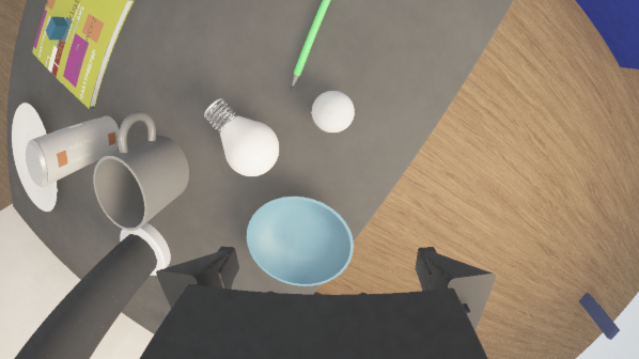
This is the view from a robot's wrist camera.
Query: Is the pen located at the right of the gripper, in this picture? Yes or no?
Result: No.
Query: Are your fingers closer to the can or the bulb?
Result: The bulb.
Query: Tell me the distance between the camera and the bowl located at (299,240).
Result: 31.8 centimetres.
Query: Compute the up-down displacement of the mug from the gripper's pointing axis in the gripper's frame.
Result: 2.7 centimetres up.
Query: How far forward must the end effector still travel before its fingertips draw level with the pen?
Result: 14.3 centimetres.
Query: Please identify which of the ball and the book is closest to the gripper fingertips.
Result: The ball.
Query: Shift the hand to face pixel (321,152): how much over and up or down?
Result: 1.3 centimetres left, 2.6 centimetres up.
